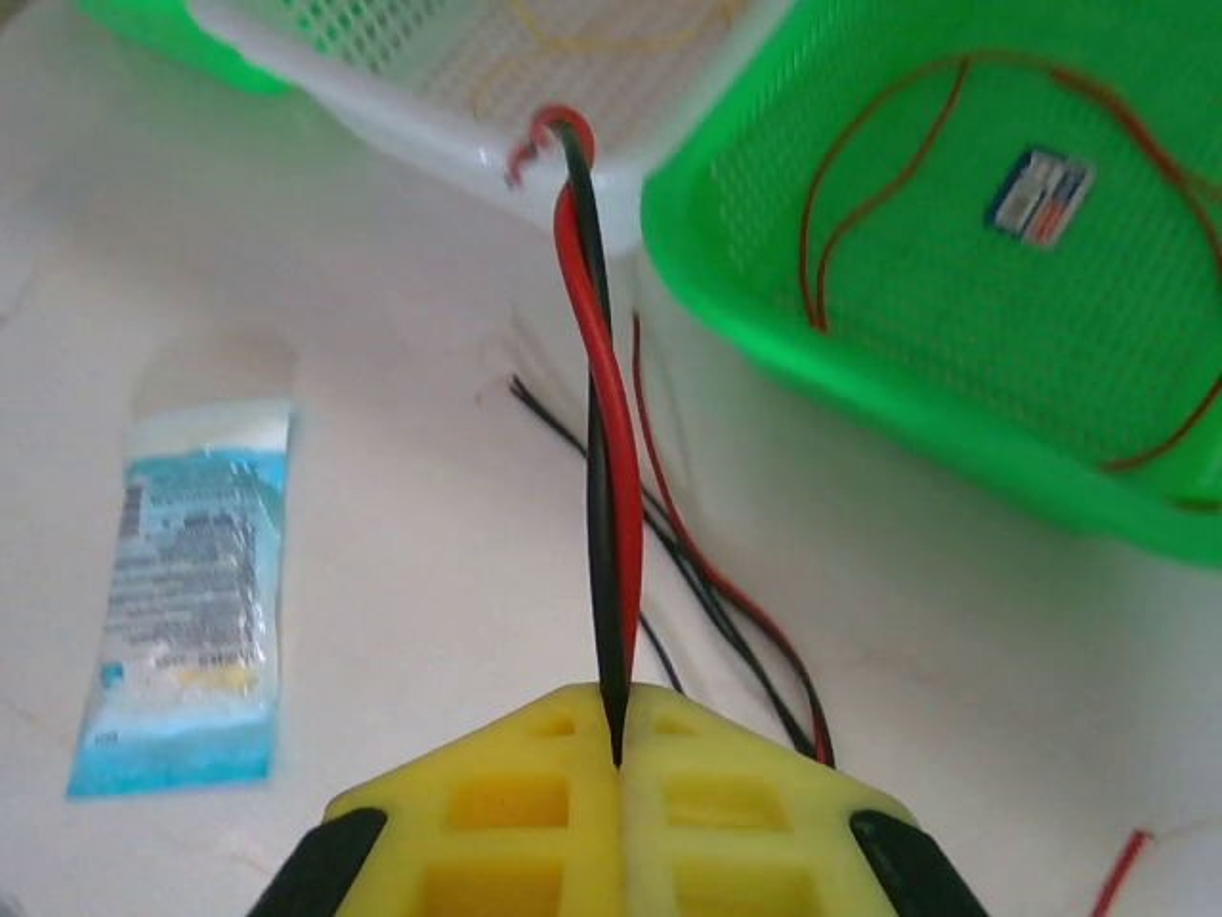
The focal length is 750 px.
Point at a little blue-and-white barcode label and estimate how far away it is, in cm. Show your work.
Position in the image: (1045, 186)
Opposite edges: (1007, 177), (1074, 213)
Span in the image = √((1074 − 1007)² + (213 − 177)²) = 76 px
True span ≈ 3.6 cm
Depth = focal length × true span ÷ span in the image = 750 × 3.6 ÷ 76 = 35.5 cm
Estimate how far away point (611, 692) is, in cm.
8.5
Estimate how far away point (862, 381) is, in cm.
24.1
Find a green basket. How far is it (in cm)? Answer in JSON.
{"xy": [1028, 363], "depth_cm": 33.2}
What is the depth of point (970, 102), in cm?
38.8
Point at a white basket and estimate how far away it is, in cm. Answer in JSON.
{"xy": [440, 81], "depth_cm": 44.2}
